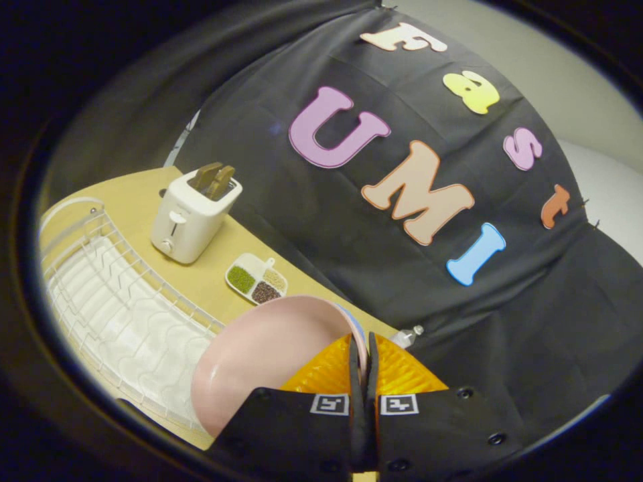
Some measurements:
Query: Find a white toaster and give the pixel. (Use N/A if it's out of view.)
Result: [194, 214]
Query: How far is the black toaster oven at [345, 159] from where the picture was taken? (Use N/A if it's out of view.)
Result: N/A
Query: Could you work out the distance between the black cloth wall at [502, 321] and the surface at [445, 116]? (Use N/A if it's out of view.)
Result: 109.6 centimetres
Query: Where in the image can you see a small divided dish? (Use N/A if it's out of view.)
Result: [256, 278]
